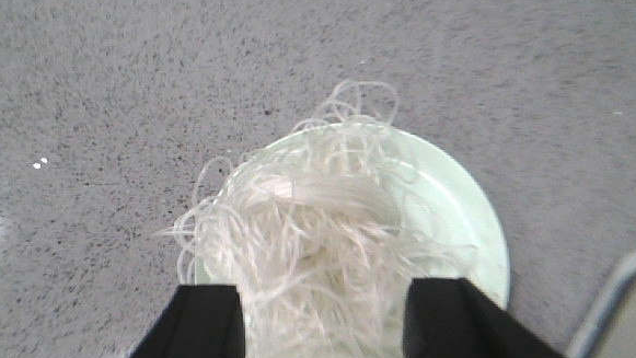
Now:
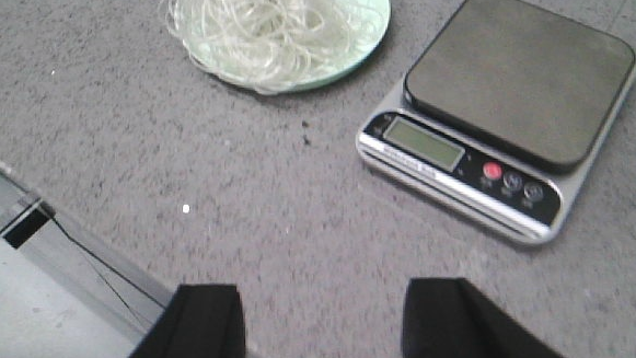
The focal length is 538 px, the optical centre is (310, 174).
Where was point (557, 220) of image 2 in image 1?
out of view
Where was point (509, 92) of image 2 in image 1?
out of view
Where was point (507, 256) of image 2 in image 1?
out of view
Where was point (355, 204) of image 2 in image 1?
out of view
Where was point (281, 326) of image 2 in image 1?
out of view
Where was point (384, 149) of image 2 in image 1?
out of view
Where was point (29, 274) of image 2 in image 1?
hidden
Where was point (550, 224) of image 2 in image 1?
out of view
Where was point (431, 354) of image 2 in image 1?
on the gripper
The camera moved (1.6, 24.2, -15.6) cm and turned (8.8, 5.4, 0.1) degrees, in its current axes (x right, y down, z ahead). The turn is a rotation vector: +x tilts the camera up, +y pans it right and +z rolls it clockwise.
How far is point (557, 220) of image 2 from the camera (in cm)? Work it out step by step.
In image 1: out of view, so can't triangulate
Estimated depth ≈ 34.8 cm
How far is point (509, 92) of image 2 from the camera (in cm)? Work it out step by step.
In image 1: out of view, so can't triangulate
Estimated depth ≈ 38.9 cm
